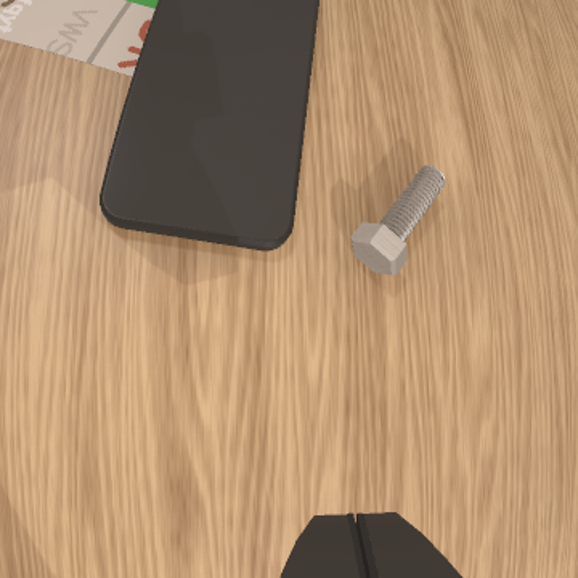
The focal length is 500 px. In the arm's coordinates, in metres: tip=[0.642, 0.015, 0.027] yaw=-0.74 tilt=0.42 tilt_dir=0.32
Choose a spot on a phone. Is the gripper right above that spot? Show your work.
Phone: at (215, 122)
Where the gripper would land: (298, 480)
Offset right in the image ≈ -0.033 m
Offset up in the image ≈ 0.127 m
Image right, in the arm's axes = (cos(yaw), sin(yaw)) = (cos(-0.74), sin(-0.74)) = (0.738, -0.674)
Image up, in the arm's axes = (-sin(yaw), cos(yaw)) = (0.674, 0.738)
Move = offset right × image right + offset up × image up = -0.033 × (0.738, -0.674) + 0.127 × (0.674, 0.738) = (0.061, 0.116) m
New position = tip + move = (0.642, 0.015) + (0.061, 0.116) = (0.703, 0.131) m
Distance to move = √(0.061² + 0.116²) = 0.131 m
Lined up (within 0.02 m)? 0.131 ≥ 0.02, so no
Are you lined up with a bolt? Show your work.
Bolt: at (387, 238)
Where the gripper would land: (298, 480)
Offset right in the image ≈ 0.027 m
Offset up in the image ≈ 0.083 m
Image right, in the arm's axes = (cos(yaw), sin(yaw)) = (cos(-0.74), sin(-0.74)) = (0.738, -0.674)
Image up, in the arm's axes = (-sin(yaw), cos(yaw)) = (0.674, 0.738)
Move = offset right × image right + offset up × image up = 0.027 × (0.738, -0.674) + 0.083 × (0.674, 0.738) = (0.076, 0.043) m
New position = tip + move = (0.642, 0.015) + (0.076, 0.043) = (0.718, 0.058) m
Distance to move = √(0.076² + 0.043²) = 0.087 m
Lined up (within 0.02 m)? 0.087 ≥ 0.02, so no
